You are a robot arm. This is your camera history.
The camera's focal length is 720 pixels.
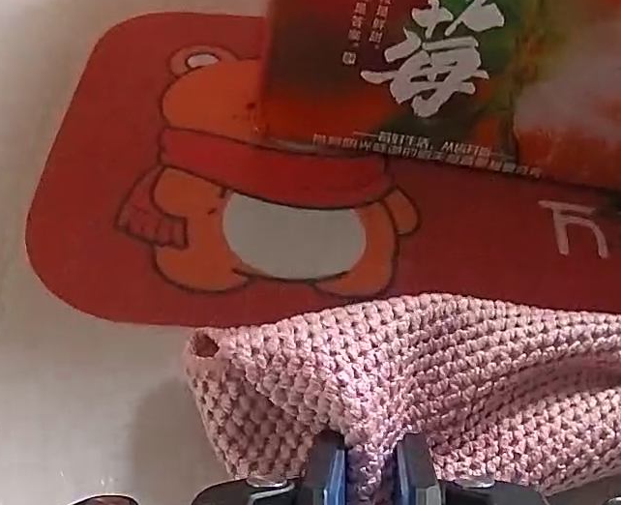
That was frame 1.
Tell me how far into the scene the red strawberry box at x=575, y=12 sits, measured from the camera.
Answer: Approximately 22.0 cm.
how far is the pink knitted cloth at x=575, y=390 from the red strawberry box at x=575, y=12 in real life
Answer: Approximately 12.6 cm.
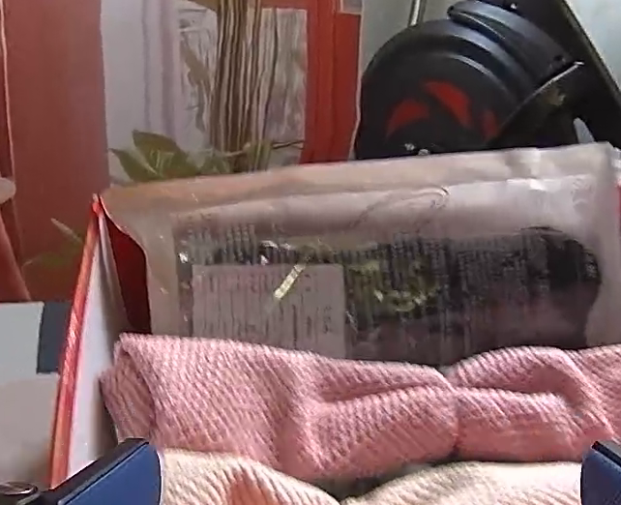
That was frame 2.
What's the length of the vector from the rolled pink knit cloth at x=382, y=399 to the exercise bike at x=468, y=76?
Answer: Approximately 98.0 cm.
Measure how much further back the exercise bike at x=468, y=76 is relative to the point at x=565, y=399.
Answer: Approximately 87.4 cm.
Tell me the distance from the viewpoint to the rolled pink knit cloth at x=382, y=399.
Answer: Approximately 27.6 cm.
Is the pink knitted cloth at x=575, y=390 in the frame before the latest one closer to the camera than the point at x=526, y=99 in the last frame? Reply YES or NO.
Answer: YES.
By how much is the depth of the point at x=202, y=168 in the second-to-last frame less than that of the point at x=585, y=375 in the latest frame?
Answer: 5.6 cm.
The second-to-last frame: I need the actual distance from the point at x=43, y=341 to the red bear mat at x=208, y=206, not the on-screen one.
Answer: Approximately 7.4 cm.
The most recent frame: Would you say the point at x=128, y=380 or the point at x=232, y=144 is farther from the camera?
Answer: The point at x=232, y=144.
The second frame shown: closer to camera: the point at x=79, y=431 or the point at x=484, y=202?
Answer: The point at x=79, y=431.
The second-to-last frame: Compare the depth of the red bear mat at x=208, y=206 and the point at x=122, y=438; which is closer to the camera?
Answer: The point at x=122, y=438.
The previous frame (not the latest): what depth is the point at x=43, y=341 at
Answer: Approximately 19.3 cm.
